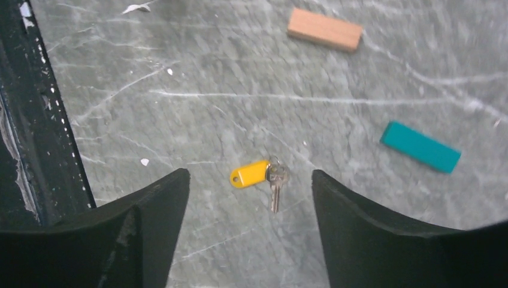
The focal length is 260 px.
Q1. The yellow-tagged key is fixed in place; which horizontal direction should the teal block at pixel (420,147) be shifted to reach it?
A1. Left

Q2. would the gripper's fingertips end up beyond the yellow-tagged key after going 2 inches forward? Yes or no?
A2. No

